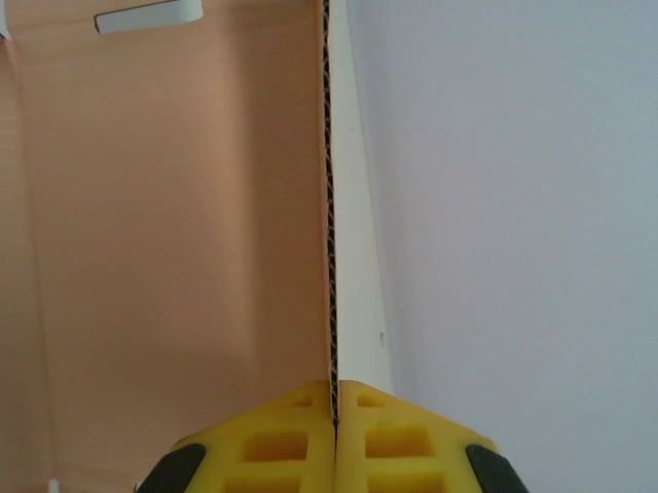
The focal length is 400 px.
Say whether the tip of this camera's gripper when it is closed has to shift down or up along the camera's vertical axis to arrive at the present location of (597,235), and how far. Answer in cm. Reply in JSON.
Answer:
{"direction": "up", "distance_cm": 4.7}

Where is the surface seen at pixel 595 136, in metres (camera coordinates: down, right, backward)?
(-0.121, 0.292, -0.438)

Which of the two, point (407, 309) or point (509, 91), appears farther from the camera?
point (407, 309)

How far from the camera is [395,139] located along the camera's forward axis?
21.51 inches

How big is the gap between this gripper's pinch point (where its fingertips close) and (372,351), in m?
0.43

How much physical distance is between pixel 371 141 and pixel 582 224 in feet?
0.93

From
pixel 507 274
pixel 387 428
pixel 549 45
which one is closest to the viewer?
pixel 387 428

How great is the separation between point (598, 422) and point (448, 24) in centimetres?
53.4

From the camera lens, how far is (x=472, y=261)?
1.763 ft

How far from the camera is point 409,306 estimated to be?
0.59 metres

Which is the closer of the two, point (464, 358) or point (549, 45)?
point (549, 45)

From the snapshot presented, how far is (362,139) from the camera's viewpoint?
1.702 ft

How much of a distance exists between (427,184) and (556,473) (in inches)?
17.31

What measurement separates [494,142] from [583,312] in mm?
236

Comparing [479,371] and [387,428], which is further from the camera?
[479,371]

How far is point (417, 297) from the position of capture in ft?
1.93

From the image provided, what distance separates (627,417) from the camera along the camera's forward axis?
1.611 ft

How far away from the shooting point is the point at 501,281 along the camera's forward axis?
0.53m

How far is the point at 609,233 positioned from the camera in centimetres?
45.4

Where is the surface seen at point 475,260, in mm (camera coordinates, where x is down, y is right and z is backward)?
(19, 193, -535)

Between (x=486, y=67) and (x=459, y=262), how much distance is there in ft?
0.81

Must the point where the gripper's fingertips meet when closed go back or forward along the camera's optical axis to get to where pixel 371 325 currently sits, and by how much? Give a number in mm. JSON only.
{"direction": "forward", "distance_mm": 415}

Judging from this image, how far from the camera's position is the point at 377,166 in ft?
1.86

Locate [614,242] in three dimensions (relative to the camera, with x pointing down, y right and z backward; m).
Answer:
(-0.003, 0.323, -0.454)

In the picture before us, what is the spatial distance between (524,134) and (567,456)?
1.420 ft

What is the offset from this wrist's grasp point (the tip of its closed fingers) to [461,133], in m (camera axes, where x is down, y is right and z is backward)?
(-0.178, 0.163, -0.411)

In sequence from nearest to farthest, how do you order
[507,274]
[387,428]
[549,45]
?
[387,428], [549,45], [507,274]
